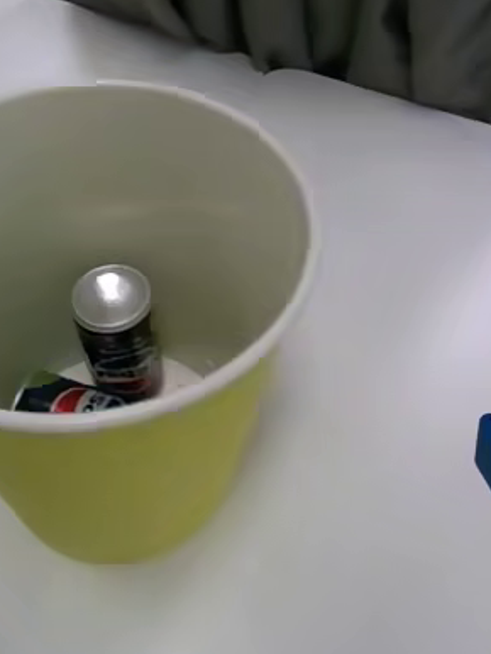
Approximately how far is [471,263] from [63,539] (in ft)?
1.34

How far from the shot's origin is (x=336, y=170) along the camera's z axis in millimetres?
657

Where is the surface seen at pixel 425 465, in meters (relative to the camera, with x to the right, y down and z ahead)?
(0.125, 0.095, 0.479)

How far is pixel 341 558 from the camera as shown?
1.436ft

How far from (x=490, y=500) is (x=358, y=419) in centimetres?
10.1

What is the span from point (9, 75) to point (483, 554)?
0.66m

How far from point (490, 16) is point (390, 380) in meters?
0.37

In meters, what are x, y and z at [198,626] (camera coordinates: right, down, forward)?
(-0.028, 0.174, 0.409)

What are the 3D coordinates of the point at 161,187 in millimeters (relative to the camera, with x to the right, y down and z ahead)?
(-49, -82, 382)

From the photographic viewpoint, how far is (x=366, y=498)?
46.2 cm

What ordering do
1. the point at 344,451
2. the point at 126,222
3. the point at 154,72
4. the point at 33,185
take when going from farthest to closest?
1. the point at 154,72
2. the point at 344,451
3. the point at 126,222
4. the point at 33,185

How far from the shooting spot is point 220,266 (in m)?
0.41

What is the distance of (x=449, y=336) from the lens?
54.5 cm

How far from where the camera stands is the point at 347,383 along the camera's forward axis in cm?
51.4

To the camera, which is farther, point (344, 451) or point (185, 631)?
point (344, 451)

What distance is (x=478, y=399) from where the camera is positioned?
1.683ft

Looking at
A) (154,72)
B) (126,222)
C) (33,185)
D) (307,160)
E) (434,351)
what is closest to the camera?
(33,185)

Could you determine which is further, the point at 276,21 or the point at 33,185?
the point at 276,21

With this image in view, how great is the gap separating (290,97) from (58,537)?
533 millimetres

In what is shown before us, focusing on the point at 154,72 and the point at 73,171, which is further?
the point at 154,72

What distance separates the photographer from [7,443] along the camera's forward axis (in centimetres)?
24.7

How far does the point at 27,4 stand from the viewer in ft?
2.68

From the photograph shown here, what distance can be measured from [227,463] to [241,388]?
117mm
